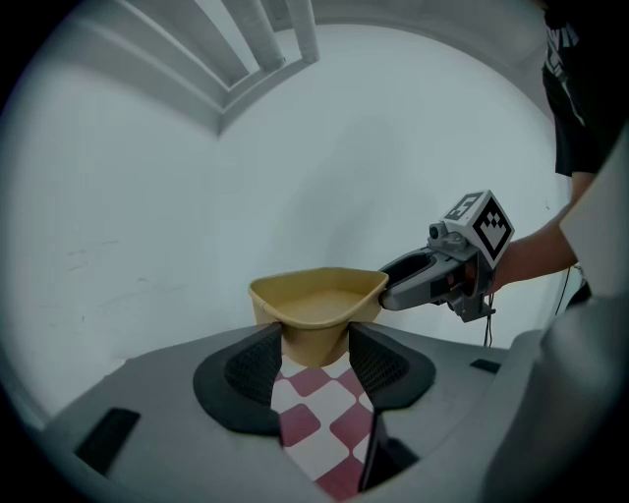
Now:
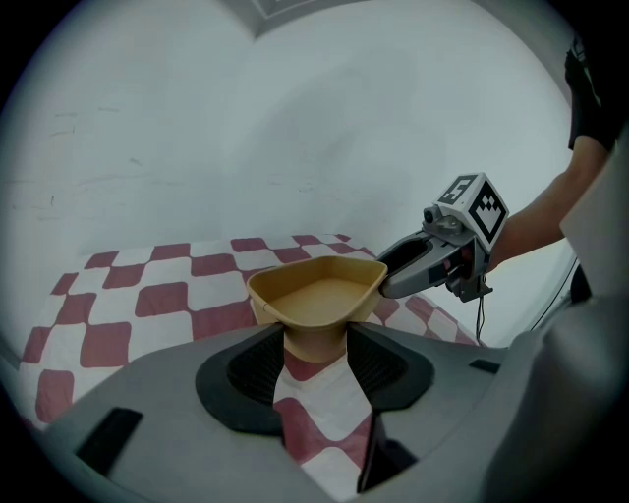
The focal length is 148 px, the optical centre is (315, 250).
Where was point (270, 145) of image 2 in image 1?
[252, 241]
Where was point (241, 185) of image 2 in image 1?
[236, 276]
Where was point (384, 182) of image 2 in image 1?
[356, 250]
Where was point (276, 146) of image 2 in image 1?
[257, 241]
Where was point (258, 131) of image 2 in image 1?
[240, 229]
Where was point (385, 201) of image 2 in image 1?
[362, 266]
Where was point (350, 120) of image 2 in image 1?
[311, 205]
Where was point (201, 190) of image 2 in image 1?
[203, 286]
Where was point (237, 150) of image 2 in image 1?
[226, 247]
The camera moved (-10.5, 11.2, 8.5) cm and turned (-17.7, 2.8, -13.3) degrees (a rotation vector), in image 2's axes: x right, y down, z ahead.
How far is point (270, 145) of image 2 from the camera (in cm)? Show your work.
Match in image 1: (252, 241)
Lens distortion: too large to triangulate
Depth ≈ 51.1 cm
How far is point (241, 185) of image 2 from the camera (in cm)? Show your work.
Match in image 1: (236, 276)
Lens distortion: too large to triangulate
Depth ≈ 59.8 cm
